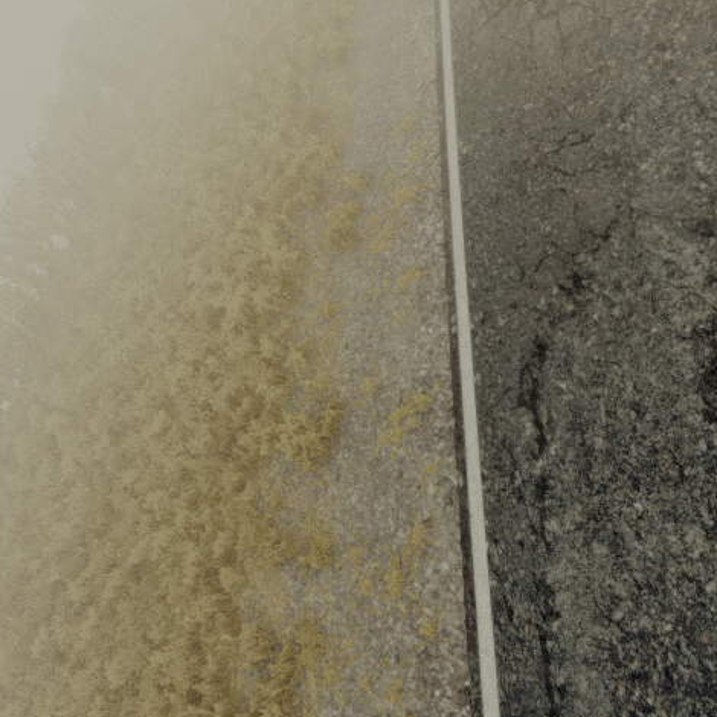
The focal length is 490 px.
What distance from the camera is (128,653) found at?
775 centimetres

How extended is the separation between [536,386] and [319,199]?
561cm

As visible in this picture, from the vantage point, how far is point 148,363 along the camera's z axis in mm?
10004

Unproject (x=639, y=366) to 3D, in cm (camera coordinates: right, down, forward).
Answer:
(285, 7, 499)

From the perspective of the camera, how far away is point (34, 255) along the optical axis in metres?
15.2

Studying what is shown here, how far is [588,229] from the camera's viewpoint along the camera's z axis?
19.0 ft

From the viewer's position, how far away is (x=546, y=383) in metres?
5.49

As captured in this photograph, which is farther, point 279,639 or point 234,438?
point 234,438

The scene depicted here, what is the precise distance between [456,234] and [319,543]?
468cm

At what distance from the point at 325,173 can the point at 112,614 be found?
29.5 feet

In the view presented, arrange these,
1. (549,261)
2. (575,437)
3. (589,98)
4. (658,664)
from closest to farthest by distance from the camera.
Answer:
1. (658,664)
2. (575,437)
3. (549,261)
4. (589,98)

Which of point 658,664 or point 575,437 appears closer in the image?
point 658,664

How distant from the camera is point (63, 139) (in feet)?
60.0

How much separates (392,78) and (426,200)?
338cm

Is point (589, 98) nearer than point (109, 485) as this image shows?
Yes

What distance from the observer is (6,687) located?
8955 millimetres

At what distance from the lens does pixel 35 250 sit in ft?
48.2

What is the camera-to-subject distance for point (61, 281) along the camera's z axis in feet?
48.3

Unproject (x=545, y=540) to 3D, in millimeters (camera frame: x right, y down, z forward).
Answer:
(1873, 1813, 5007)

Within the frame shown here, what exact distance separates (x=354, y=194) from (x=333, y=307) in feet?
7.75

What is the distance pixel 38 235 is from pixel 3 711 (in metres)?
14.2

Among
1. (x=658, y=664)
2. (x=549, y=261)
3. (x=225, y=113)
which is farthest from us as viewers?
(x=225, y=113)

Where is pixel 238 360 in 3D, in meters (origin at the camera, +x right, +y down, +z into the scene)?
(-2.21, 0.02, 9.00)
